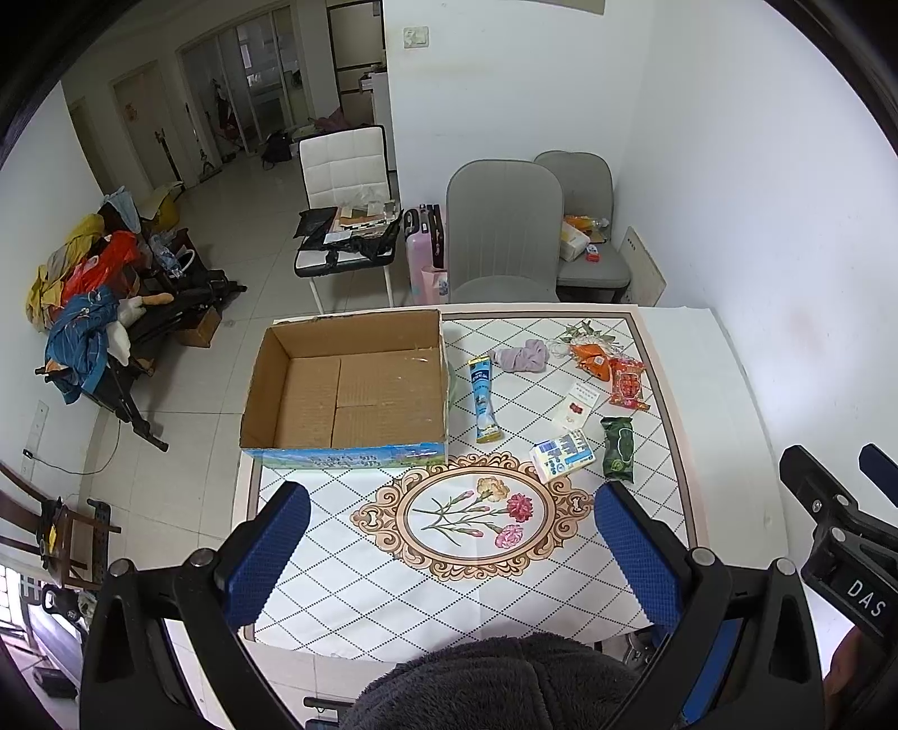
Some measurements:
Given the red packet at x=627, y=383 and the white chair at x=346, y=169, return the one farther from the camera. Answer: The white chair
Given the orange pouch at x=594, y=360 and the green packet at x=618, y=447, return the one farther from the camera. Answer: The orange pouch
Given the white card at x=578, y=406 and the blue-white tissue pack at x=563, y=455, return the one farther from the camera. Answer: The white card
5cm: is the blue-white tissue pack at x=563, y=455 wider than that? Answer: Yep
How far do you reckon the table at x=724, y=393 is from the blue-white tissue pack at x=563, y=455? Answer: 49.6cm
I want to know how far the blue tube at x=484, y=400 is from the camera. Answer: 60.6cm
